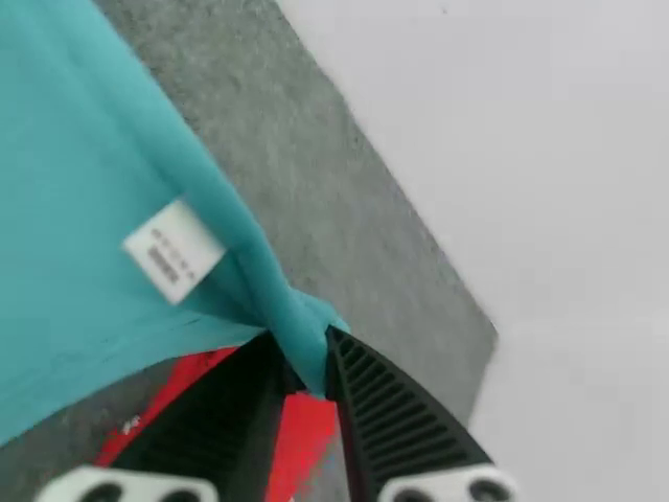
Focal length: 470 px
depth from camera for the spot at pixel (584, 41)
0.326 meters

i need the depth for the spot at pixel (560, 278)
0.491 meters

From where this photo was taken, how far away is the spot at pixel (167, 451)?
0.081 meters

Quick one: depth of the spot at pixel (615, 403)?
0.454 meters

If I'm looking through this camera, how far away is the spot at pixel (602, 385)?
0.473 meters

